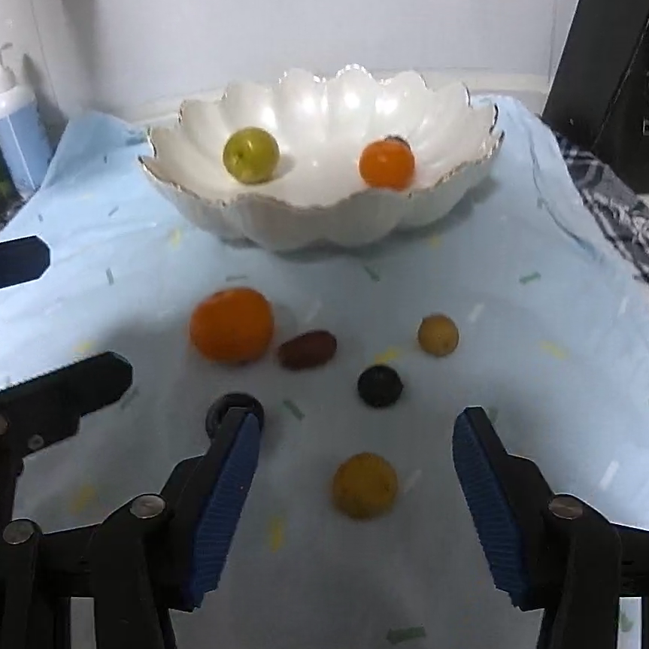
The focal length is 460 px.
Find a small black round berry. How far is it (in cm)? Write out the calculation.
Pixel: (380, 386)
Opposite edges: (357, 386), (403, 386)
Apparent size = 403 - 357 = 46 px
Real size: about 2.2 cm
Distance from the camera = focal length * real size / apparent size = 460 * 2.2 / 46 = 22.0 cm
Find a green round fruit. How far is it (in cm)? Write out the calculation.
Pixel: (250, 155)
Opposite edges: (222, 156), (280, 156)
Apparent size = 280 - 222 = 58 px
Real size: about 4.8 cm
Distance from the camera = focal length * real size / apparent size = 460 * 4.8 / 58 = 38.1 cm
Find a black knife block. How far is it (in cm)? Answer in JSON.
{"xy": [624, 91], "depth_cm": 32.7}
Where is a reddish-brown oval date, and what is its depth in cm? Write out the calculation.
Pixel: (306, 350)
Opposite edges: (278, 361), (337, 341)
Apparent size = sqrt((337 - 278)^2 + (361 - 341)^2) = 62 px
Real size: about 3.3 cm
Distance from the camera = focal length * real size / apparent size = 460 * 3.3 / 62 = 24.5 cm
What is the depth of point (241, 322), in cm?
23.1
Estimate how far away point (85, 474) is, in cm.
19.0
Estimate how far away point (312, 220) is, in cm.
25.8
